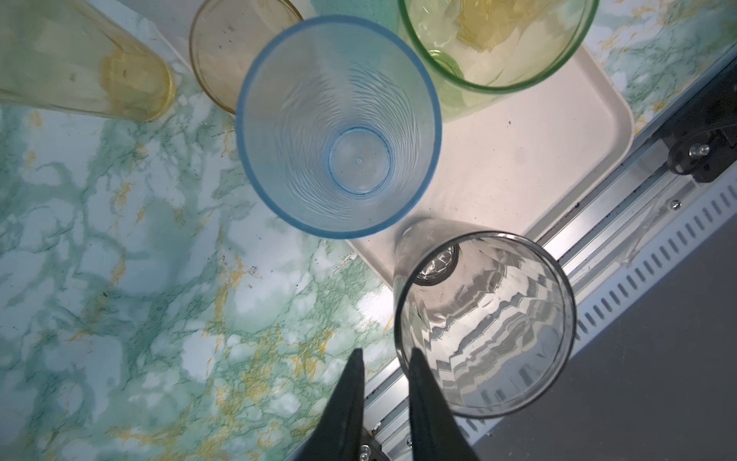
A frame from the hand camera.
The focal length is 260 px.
Question: Is the spot at (x=167, y=431) less than 600 mm away from where the picture was taken? Reply YES or NO.
Answer: YES

Question: what is distance of the spot at (x=318, y=393) to the camera
Answer: roughly 269 mm

Question: How far away does the spot at (x=549, y=191) sit from the point where this was shot?
Answer: roughly 254 mm

Question: Find the depth of the spot at (x=685, y=185).
Answer: roughly 259 mm

Question: Is the separation between the spot at (x=199, y=125) and the camera under 160 mm? Reply YES or NO.
Answer: NO

